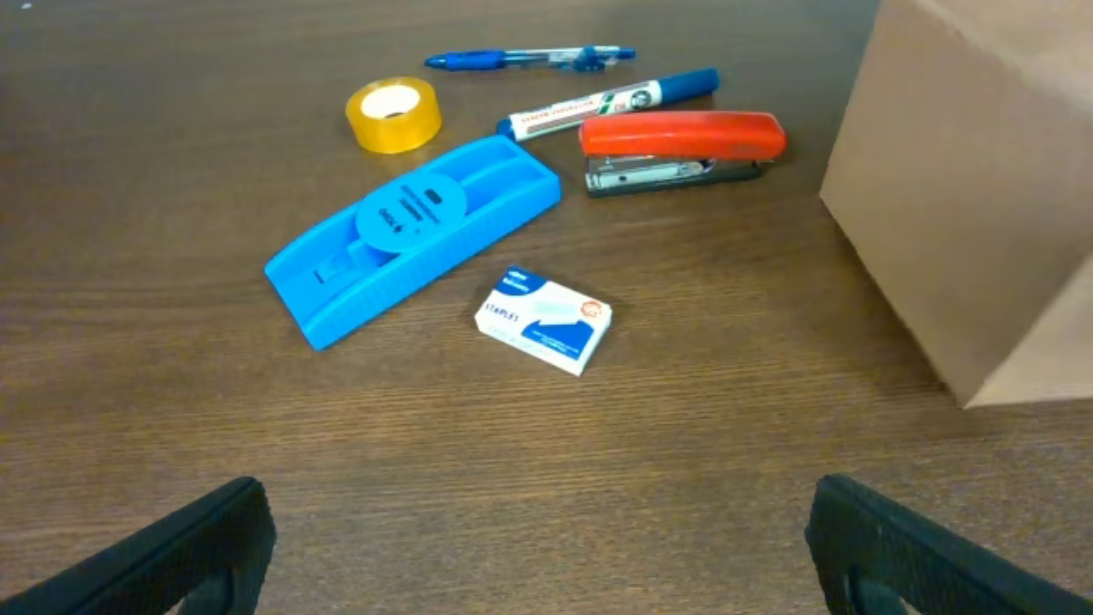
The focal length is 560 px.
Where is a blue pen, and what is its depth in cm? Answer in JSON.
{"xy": [590, 58], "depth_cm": 36.7}
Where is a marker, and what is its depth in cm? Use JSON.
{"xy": [530, 125], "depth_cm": 32.0}
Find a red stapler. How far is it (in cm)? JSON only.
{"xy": [658, 151], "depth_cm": 27.4}
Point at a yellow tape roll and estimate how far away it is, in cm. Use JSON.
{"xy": [393, 110], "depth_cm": 33.6}
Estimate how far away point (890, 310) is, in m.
0.24
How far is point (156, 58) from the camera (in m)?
0.43
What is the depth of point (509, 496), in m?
0.21
